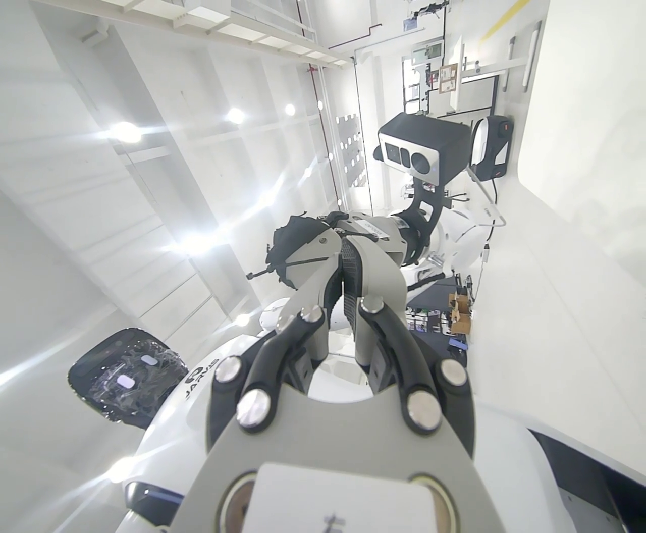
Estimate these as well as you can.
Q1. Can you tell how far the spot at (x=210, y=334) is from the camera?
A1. 3.99 meters

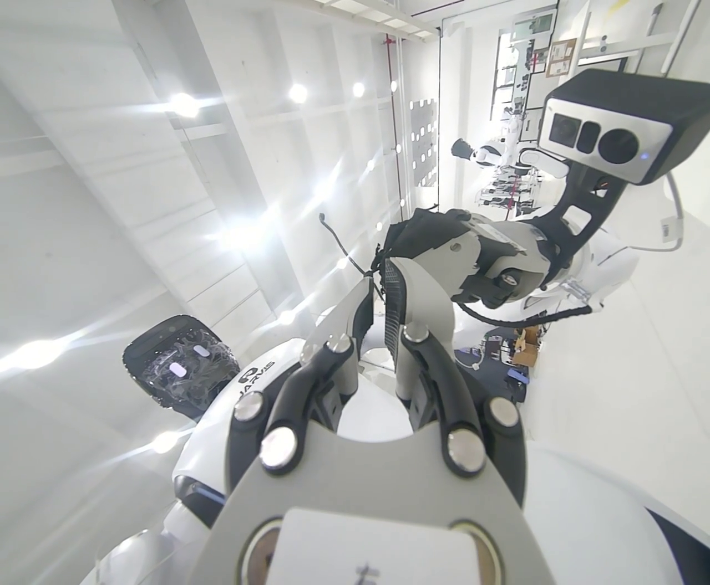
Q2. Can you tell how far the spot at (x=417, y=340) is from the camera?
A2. 0.09 meters

